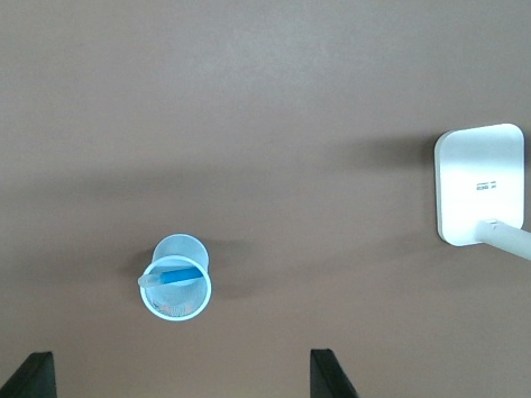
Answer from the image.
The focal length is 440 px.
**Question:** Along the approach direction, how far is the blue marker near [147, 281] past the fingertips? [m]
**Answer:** ~0.390 meters

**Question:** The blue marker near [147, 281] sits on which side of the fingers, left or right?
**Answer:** left

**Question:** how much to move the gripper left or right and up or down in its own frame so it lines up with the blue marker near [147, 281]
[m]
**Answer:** 0.068 meters left, 0.092 meters down

